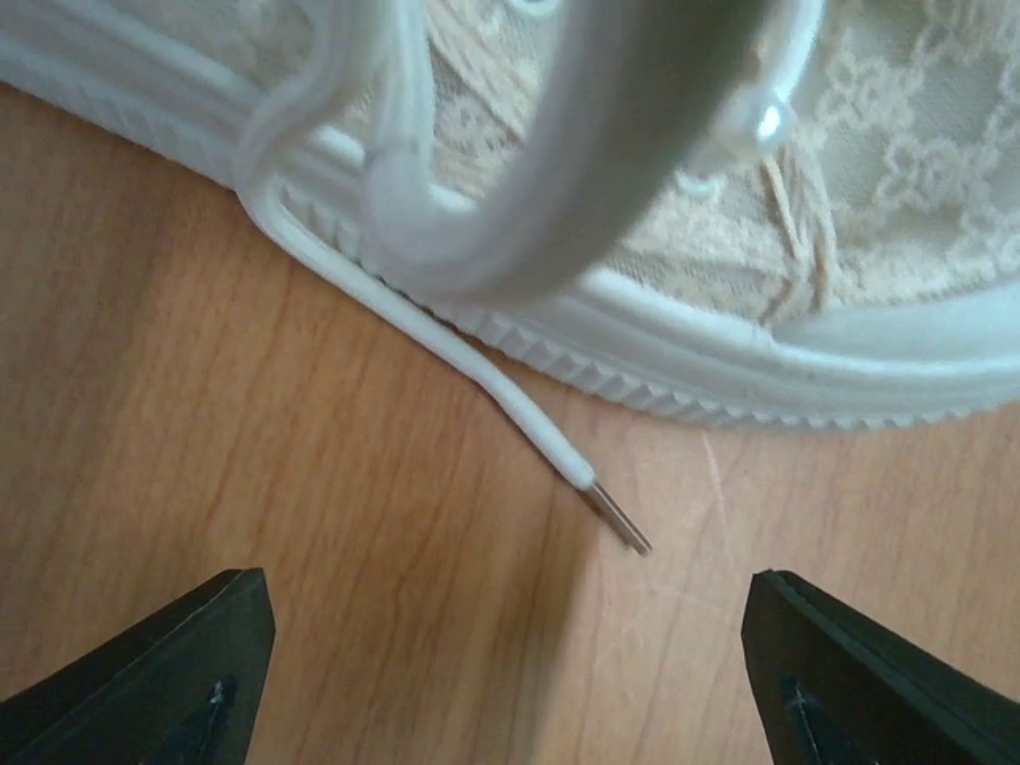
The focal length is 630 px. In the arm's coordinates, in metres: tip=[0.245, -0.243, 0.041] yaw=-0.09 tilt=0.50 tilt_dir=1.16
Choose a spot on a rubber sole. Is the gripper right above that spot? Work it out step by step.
Rubber sole: pixel (717, 359)
Going straight down, the gripper lands at: (482, 561)
Offset right in the image ~ 0.030 m
Offset up in the image ~ 0.038 m
Image right, in the arm's axes = (cos(yaw), sin(yaw)) = (cos(-0.09), sin(-0.09)) = (0.996, -0.090)
Image up, in the arm's axes = (-sin(yaw), cos(yaw)) = (0.090, 0.996)
Move = offset right * image right + offset up * image up = 0.030 * (0.996, -0.090) + 0.038 * (0.090, 0.996) = (0.033, 0.035) m
Target = tip + move = (0.245, -0.243) + (0.033, 0.035) = (0.278, -0.208) m
Length of the move = sqrt(0.033**2 + 0.035**2) = 0.048 m
Lined up (within 0.02 m)? 0.048 >= 0.02, so no
